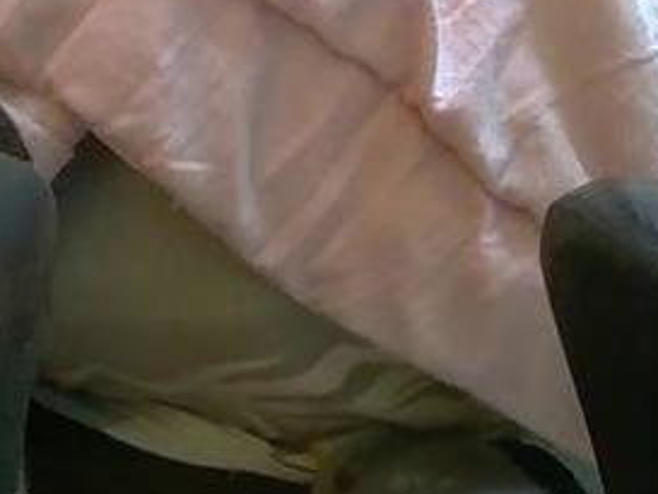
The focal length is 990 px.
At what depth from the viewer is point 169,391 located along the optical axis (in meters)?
0.336

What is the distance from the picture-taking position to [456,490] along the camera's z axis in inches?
11.29

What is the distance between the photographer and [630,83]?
24.6 cm

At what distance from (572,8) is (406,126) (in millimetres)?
51

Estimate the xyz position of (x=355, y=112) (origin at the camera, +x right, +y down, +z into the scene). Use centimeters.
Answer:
(0.6, -3.3, 24.4)

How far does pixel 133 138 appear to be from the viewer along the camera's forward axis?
223 mm

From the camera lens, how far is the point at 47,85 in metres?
0.216

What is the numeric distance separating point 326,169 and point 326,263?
0.025 meters

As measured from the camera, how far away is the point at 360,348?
29.0 cm

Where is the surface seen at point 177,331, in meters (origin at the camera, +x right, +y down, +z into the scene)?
(-0.045, 0.025, 0.284)

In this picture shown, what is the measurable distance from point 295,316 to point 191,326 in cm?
3.0

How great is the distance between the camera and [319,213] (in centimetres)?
25.1

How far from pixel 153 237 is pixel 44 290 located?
0.521ft

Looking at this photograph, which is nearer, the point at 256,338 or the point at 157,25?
the point at 157,25

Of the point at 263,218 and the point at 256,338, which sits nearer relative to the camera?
the point at 263,218

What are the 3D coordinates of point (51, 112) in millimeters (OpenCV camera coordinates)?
(-64, -30, 218)

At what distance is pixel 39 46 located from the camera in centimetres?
21.3

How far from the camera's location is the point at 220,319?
27.8 cm

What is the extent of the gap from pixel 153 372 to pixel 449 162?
125mm

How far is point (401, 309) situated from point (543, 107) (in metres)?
0.063
